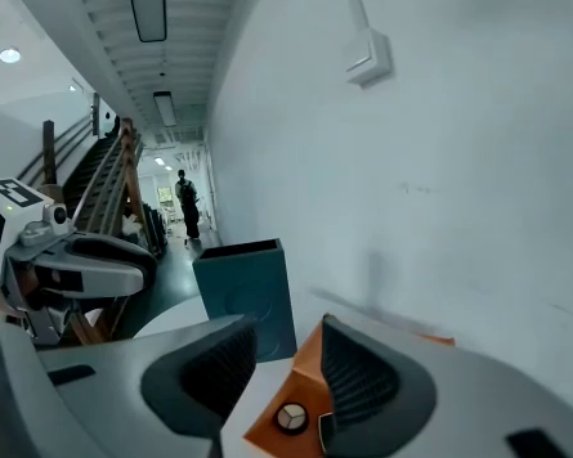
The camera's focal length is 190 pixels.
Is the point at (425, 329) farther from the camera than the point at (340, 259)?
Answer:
No.
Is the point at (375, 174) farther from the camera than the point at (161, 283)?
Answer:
No.
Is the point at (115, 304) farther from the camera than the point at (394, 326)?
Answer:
Yes.
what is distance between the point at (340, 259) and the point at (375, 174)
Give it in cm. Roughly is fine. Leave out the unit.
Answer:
26
